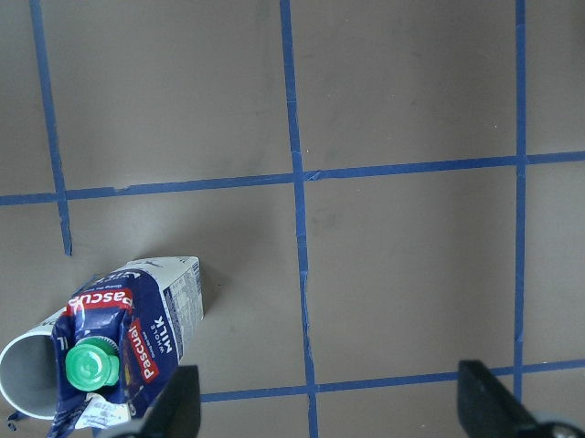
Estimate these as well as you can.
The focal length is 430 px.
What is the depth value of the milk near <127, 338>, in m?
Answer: I'd estimate 0.28 m.
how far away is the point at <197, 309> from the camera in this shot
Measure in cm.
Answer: Roughly 43 cm.
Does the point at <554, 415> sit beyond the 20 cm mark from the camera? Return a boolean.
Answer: True
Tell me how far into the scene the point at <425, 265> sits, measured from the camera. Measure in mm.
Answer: It's about 462 mm away.
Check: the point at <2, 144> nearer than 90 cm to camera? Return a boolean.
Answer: True
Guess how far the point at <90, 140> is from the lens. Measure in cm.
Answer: 43 cm from the camera.
